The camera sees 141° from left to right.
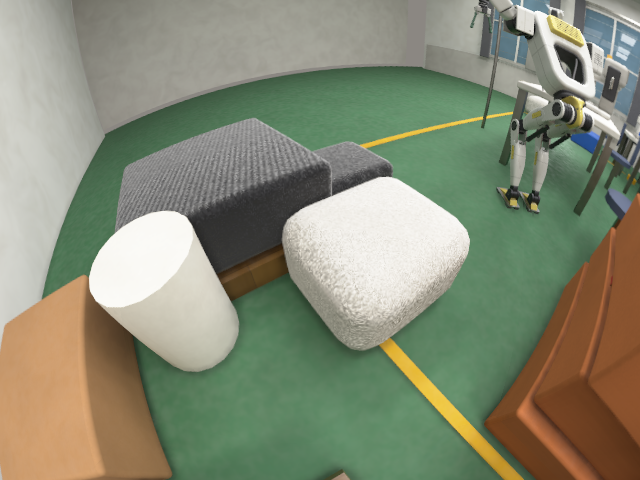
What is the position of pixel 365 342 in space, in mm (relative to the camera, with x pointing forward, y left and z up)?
(709, -133, -299)

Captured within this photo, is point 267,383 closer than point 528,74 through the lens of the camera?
Yes

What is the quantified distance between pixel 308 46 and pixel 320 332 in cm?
698.4

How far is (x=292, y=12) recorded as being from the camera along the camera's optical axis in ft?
15.01

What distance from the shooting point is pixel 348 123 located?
7.831ft

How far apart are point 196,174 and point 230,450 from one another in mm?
1001

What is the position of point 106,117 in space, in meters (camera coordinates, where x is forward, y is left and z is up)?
(3.786, 4.572, 2.623)

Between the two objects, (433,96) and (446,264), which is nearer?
(446,264)

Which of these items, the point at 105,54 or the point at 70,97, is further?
the point at 105,54

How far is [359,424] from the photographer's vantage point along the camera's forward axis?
65.5 cm

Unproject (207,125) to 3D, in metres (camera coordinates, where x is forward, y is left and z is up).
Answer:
(2.688, 1.340, 1.363)

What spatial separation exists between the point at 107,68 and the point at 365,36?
678.4 cm

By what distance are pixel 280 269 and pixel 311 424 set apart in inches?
24.22

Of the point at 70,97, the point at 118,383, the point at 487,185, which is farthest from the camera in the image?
the point at 70,97

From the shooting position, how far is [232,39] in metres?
4.38

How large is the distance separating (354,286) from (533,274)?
106.9cm

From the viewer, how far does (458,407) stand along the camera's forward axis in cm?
65.1

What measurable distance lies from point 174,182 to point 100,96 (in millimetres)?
5482

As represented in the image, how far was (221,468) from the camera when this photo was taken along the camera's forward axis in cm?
54.1

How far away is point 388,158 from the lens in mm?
1821

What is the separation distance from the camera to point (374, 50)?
6.39 m

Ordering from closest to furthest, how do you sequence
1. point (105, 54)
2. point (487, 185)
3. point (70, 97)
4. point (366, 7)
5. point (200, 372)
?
point (200, 372), point (487, 185), point (70, 97), point (105, 54), point (366, 7)

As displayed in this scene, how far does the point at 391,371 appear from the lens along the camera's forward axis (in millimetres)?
776
